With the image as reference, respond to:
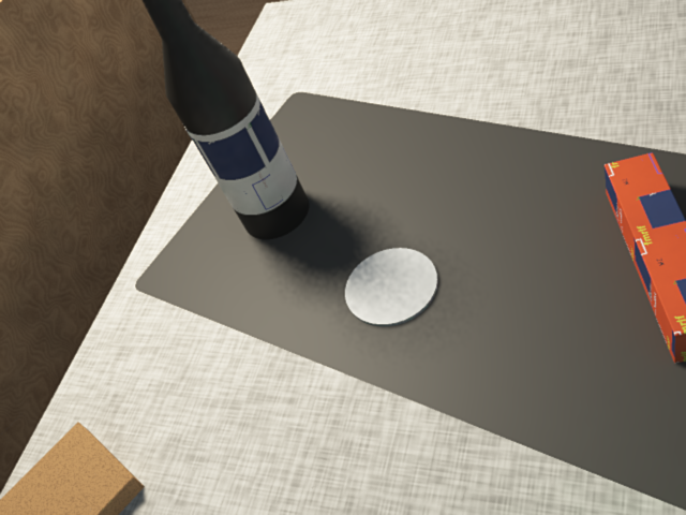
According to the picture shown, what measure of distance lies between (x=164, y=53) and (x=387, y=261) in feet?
0.914

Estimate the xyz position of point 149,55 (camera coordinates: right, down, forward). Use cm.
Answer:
(-28.0, -29.3, 111.9)

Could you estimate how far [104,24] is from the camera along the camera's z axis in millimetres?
1031

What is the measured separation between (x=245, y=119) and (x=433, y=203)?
0.206 metres

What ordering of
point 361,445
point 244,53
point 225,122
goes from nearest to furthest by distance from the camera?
point 361,445
point 225,122
point 244,53

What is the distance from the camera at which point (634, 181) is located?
2.195 feet

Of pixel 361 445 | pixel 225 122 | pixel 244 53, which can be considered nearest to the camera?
pixel 361 445

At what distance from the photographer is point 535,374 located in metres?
0.625

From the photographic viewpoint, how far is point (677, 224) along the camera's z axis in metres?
0.627

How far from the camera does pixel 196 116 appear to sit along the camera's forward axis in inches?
27.39

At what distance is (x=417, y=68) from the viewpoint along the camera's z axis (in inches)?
36.69

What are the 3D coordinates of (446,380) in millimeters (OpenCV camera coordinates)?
(87, 103, 647)

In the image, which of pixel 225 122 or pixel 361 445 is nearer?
pixel 361 445

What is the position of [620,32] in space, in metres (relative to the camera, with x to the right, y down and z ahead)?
(0.309, -0.250, 0.861)

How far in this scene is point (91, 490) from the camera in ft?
2.163

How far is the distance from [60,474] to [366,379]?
0.282 m

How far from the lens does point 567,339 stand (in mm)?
637

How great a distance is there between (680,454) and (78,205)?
2.493 feet

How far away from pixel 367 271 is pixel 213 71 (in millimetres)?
233

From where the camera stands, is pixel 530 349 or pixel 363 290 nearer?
pixel 530 349

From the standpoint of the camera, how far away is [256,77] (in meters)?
1.025

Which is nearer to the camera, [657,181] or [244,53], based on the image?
[657,181]

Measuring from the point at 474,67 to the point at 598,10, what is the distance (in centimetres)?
15.8
